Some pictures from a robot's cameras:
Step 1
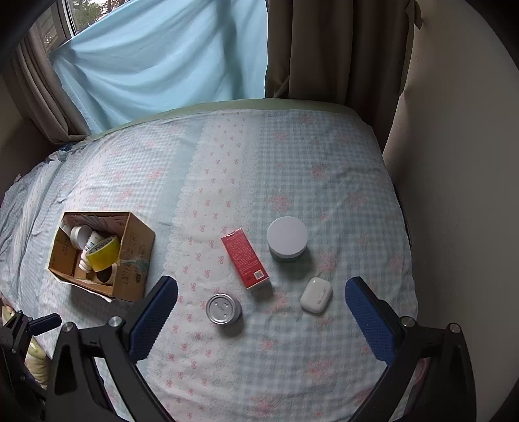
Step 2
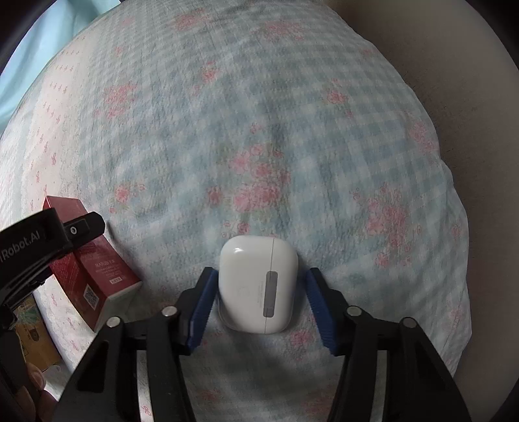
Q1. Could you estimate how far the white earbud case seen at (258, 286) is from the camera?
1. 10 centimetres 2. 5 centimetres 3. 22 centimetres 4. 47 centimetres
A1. 1. 10 centimetres

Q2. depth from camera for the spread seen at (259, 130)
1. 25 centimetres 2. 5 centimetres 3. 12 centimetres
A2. 3. 12 centimetres

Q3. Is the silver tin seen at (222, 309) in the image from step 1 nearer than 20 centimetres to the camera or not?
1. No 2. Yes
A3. 1. No

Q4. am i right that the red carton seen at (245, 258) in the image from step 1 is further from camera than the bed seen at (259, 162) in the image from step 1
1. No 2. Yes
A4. 1. No

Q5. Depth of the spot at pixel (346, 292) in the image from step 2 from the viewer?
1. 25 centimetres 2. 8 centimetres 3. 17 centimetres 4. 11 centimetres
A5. 4. 11 centimetres

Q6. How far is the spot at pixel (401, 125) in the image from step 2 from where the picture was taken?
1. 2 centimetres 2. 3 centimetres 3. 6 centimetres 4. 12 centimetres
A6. 4. 12 centimetres

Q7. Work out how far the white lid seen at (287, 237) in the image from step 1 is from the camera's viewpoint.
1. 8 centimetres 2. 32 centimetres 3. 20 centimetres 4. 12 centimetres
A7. 2. 32 centimetres

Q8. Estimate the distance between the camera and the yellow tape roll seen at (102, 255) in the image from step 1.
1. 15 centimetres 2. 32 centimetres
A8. 2. 32 centimetres

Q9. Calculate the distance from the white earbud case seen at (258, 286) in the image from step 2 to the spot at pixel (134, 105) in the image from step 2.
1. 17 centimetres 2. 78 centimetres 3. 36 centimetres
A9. 1. 17 centimetres

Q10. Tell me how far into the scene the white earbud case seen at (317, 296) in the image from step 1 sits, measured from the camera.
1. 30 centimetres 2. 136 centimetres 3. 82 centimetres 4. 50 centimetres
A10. 1. 30 centimetres

